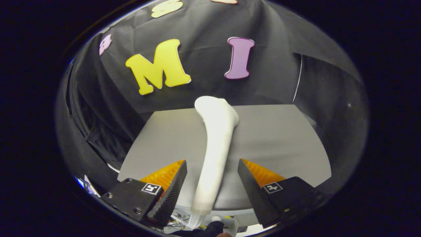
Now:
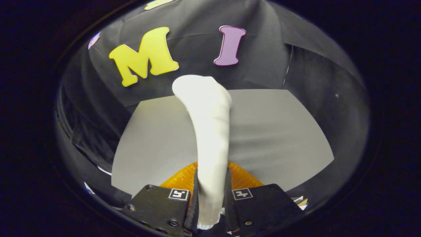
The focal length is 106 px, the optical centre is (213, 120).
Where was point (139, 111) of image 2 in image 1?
[154, 119]
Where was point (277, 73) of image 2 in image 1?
[288, 85]
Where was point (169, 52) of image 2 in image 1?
[181, 65]
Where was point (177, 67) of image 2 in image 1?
[189, 80]
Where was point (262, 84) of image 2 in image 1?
[273, 97]
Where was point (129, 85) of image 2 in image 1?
[145, 93]
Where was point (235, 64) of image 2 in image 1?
[246, 76]
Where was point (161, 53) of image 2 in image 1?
[175, 66]
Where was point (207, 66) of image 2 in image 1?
[218, 78]
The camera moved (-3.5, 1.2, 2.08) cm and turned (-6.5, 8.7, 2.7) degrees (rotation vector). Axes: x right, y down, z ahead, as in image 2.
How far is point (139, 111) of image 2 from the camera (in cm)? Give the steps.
Match in image 1: (154, 119)
Lens distortion: too large to triangulate
Depth by eye ≈ 28.4 cm
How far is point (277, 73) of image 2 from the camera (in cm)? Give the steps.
Match in image 1: (288, 85)
Lens distortion: too large to triangulate
Depth by eye ≈ 60.1 cm
